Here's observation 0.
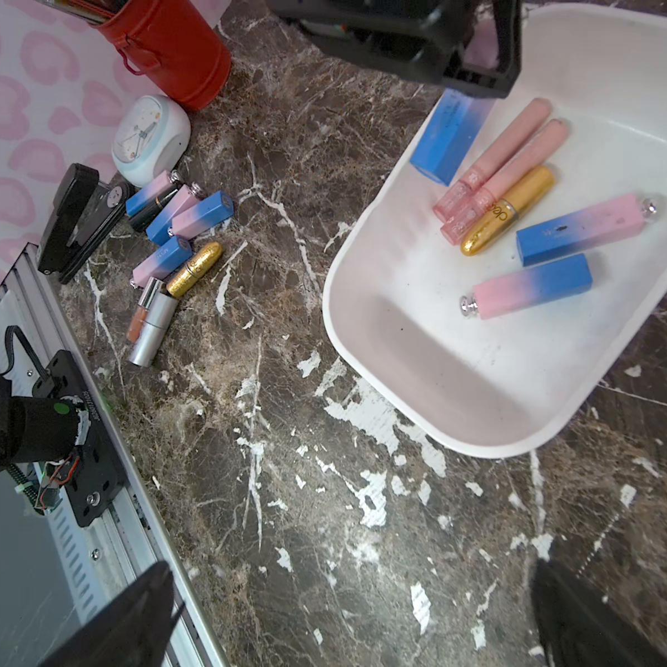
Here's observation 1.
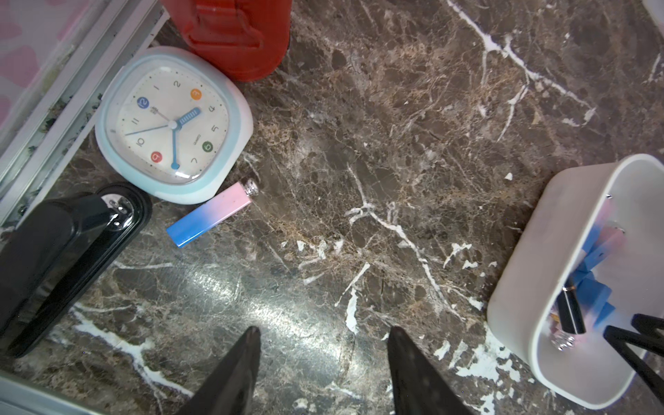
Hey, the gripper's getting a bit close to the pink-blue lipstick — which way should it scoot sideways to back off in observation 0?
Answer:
left
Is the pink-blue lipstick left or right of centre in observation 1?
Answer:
left
